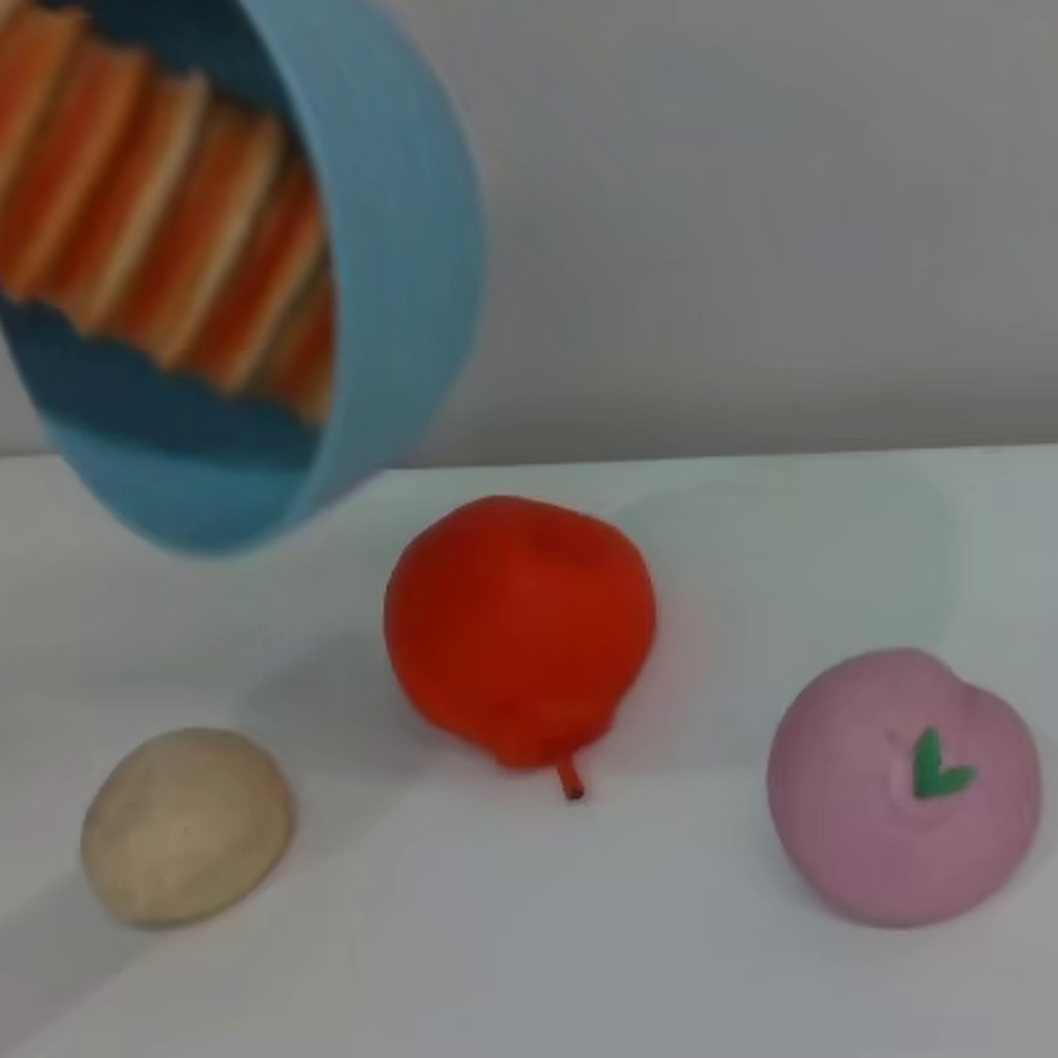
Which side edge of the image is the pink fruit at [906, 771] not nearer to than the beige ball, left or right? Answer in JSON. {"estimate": "left"}
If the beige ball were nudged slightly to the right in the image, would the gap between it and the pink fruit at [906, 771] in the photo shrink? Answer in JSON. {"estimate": "yes"}
